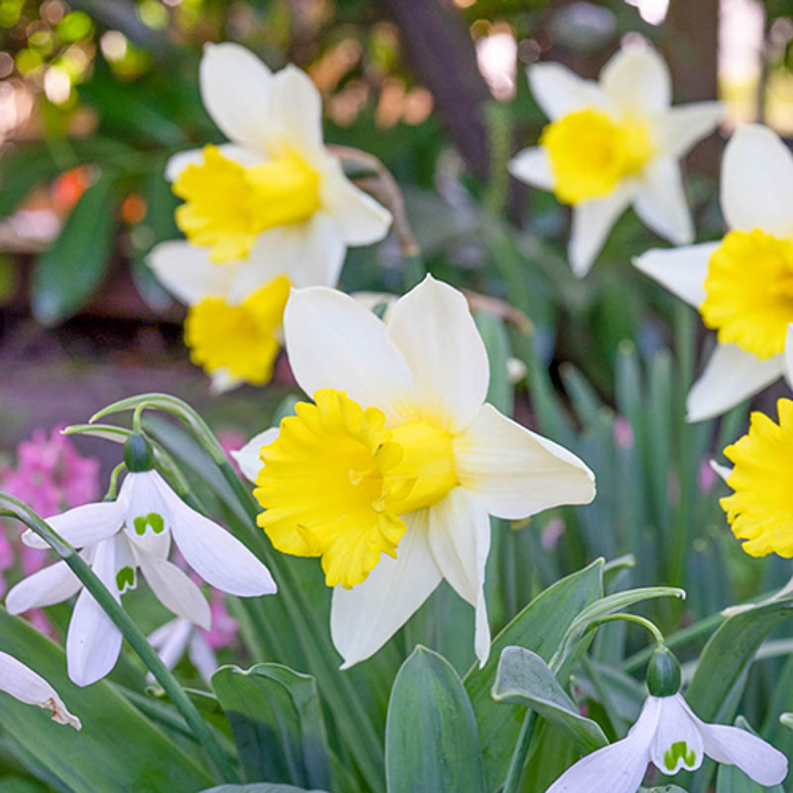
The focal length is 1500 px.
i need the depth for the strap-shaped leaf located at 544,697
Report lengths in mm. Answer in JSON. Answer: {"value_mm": 237}
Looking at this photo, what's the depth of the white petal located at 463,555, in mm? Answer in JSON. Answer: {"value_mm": 271}
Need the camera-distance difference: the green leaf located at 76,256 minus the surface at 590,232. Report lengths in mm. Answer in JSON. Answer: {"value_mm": 240}
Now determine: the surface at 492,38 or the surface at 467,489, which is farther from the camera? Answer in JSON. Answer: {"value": "surface at 492,38"}
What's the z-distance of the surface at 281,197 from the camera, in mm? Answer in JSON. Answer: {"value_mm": 384}
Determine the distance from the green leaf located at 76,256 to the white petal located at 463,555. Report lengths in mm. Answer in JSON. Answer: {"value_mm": 488}
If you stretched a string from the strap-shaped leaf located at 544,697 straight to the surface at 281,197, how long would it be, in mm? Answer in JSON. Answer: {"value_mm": 184}
